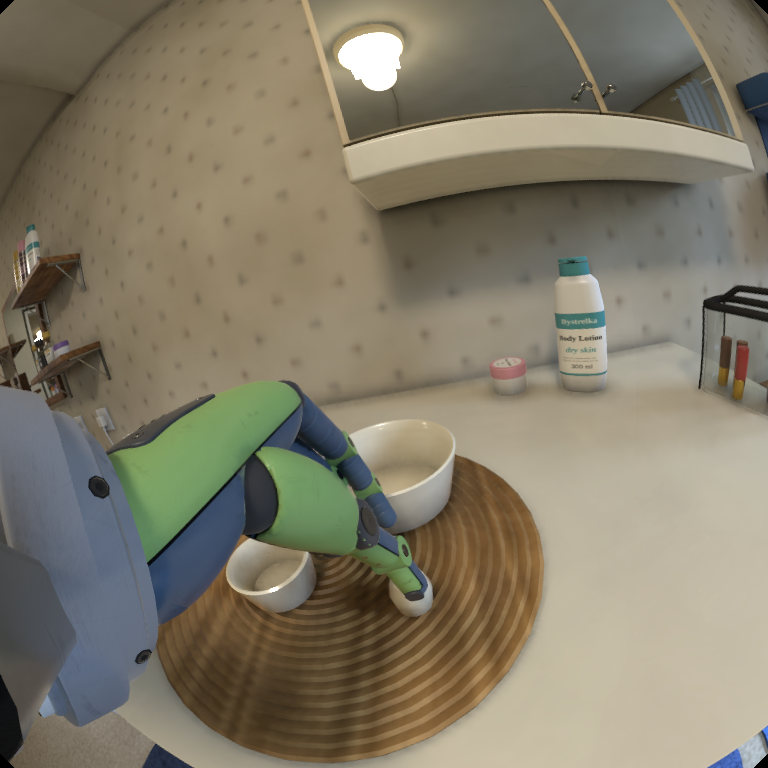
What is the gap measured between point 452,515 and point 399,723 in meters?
0.188

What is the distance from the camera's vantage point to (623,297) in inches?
19.33

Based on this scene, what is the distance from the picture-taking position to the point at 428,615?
0.181 metres

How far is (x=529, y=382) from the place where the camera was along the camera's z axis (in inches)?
20.16

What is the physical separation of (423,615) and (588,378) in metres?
0.395

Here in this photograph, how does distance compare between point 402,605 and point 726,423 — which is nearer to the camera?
point 402,605

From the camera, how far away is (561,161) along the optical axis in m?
0.321

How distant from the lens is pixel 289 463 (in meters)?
0.082

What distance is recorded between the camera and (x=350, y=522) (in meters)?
0.099

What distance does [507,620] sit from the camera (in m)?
0.159

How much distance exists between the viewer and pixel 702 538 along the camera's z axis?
14.0 cm

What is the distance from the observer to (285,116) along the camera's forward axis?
0.461m

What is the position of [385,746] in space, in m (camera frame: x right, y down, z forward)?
(0.001, 0.196, 0.093)

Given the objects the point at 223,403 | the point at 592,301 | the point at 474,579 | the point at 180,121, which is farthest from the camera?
the point at 180,121

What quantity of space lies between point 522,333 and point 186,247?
0.733 m

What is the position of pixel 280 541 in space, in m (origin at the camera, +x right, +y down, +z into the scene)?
(-0.029, 0.044, 0.079)

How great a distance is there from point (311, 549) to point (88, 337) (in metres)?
1.145

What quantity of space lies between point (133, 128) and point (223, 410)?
1022 millimetres

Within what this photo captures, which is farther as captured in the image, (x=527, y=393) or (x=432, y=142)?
(x=527, y=393)

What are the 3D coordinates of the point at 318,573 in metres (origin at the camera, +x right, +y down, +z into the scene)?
(-0.056, 0.162, 0.238)

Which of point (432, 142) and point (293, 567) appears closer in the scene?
point (293, 567)

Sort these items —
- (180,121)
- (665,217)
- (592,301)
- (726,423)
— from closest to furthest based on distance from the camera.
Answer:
(726,423) → (592,301) → (665,217) → (180,121)

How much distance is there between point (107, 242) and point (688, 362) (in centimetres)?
138.3
